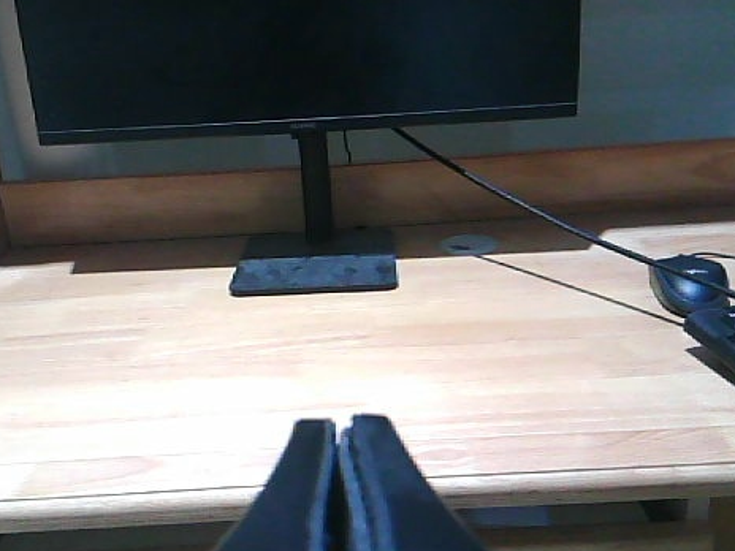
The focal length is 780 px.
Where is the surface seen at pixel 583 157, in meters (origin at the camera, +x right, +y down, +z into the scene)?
(0.262, -0.144, 0.968)

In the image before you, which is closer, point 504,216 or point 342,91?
point 342,91

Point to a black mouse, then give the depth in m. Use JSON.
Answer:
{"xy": [686, 282], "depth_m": 0.721}

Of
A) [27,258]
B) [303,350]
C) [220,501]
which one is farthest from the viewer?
[27,258]

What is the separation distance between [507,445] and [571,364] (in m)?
0.130

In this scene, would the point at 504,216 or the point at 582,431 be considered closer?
the point at 582,431

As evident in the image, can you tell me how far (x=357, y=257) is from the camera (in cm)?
87.0

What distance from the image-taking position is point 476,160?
37.93 inches

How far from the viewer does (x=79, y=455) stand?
0.545 metres

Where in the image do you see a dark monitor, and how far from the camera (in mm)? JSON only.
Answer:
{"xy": [292, 21], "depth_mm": 764}

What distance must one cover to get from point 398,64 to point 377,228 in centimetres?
24.4

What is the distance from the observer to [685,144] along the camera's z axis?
0.970 metres

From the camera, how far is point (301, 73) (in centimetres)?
77.9

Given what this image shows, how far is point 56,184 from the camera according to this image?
0.960m

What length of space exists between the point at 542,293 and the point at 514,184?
245 mm

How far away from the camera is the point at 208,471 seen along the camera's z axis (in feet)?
1.711

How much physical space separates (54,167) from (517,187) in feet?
1.897

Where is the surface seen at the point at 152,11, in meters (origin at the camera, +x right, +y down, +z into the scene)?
(-0.207, -0.255, 0.758)

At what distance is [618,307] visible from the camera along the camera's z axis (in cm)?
73.5
